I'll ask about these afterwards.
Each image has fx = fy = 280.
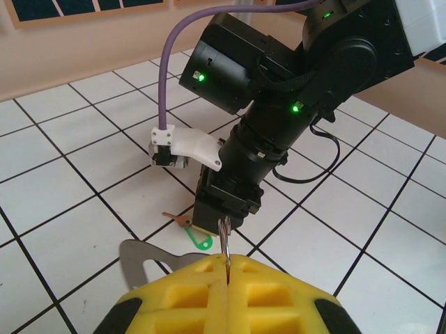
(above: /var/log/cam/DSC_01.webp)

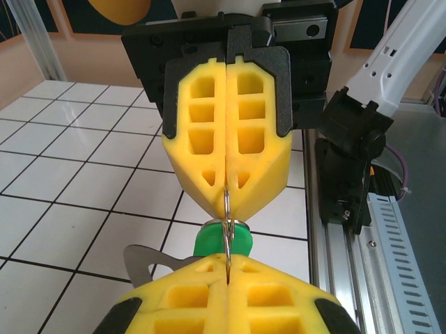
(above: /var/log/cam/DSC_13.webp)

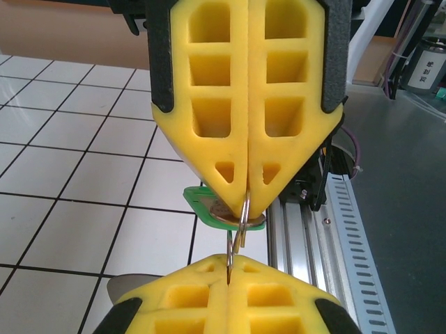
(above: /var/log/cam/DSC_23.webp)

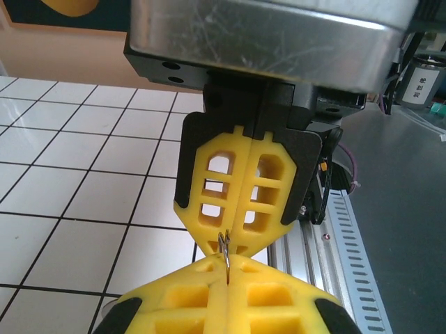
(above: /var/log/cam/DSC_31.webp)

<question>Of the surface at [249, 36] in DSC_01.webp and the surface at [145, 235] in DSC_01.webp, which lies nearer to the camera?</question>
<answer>The surface at [249, 36] in DSC_01.webp is in front.</answer>
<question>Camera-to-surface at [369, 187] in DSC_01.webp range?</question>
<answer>44.1 cm.</answer>
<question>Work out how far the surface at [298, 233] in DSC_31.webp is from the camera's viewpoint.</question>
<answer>It's about 40.2 cm away.</answer>
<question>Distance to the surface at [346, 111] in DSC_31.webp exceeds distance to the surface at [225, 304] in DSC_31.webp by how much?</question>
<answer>Looks like 6.8 cm.</answer>
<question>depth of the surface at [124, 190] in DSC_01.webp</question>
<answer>The camera is 38.3 cm from the surface at [124, 190] in DSC_01.webp.</answer>
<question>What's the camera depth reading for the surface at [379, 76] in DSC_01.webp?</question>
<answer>The surface at [379, 76] in DSC_01.webp sits about 19.5 cm away.</answer>
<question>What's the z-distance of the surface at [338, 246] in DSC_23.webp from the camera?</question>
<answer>Close to 36.9 cm.</answer>
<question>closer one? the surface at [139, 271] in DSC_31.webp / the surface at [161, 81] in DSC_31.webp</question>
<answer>The surface at [161, 81] in DSC_31.webp, it seems.</answer>
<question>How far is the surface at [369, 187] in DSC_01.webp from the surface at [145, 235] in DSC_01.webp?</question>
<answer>That's roughly 35.0 cm.</answer>
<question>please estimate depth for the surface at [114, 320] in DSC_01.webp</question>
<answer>The camera is 5.6 cm from the surface at [114, 320] in DSC_01.webp.</answer>
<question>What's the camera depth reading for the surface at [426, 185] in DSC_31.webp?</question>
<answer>49.2 cm from the camera.</answer>
